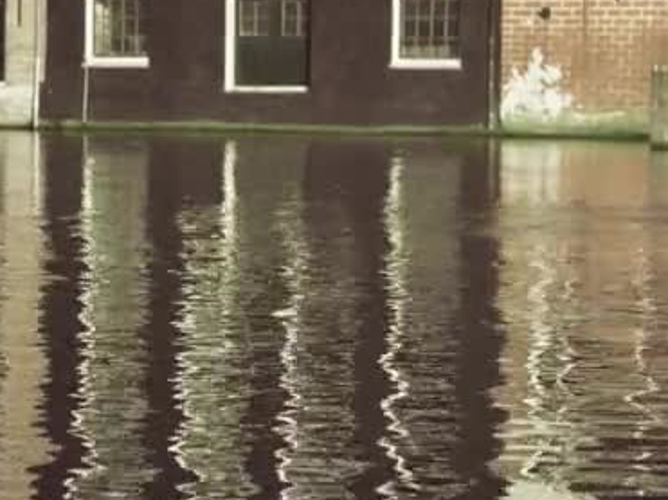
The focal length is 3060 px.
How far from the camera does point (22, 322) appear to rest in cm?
2298

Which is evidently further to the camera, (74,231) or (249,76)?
(249,76)

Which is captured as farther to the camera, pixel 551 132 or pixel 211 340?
pixel 551 132

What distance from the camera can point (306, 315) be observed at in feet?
77.9

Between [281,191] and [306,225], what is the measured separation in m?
7.06

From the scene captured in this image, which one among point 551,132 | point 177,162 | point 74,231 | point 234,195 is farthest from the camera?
point 551,132

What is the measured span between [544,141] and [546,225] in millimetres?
26872

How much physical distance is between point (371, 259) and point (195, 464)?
1360 cm

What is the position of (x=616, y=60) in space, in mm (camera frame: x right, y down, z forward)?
(5785, -3888, 62521)

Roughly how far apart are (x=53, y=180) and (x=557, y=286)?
1873cm

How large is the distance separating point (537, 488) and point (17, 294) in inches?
432

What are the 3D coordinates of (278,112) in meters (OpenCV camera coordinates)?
(-1.19, -2.94, 65.10)

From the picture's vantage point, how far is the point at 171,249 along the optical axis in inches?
1198

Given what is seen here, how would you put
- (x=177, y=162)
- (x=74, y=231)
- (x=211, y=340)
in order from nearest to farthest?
(x=211, y=340) < (x=74, y=231) < (x=177, y=162)

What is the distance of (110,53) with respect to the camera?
2624 inches

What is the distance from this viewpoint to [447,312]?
24194mm

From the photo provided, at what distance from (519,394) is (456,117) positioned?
148 feet

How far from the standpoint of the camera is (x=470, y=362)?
2054 cm

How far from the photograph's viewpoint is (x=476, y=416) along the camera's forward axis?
17.7m

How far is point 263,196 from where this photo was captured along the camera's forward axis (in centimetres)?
3987

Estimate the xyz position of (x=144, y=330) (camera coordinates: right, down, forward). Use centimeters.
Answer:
(-140, 59, 2258)

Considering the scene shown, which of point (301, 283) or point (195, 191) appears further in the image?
point (195, 191)

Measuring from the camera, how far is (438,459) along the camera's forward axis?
15971 mm
